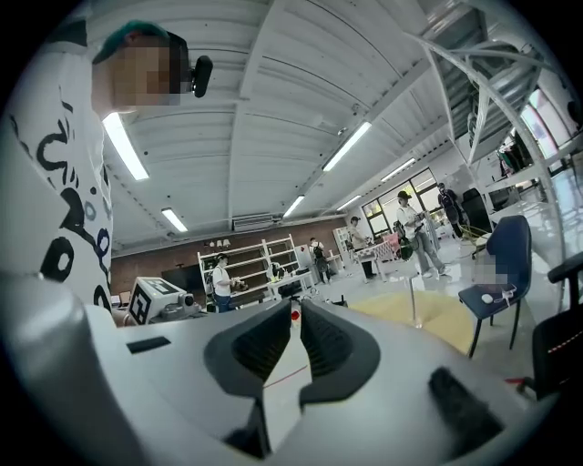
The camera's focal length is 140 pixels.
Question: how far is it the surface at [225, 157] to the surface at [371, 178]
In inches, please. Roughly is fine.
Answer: 165 in

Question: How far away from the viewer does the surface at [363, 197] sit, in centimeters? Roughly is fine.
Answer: 518 cm

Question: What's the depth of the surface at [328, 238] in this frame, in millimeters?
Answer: 5559 mm

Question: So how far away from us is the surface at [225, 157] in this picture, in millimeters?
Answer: 2064 mm

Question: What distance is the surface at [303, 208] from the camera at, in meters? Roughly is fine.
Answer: 5.39 m

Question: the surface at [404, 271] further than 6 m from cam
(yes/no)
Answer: No

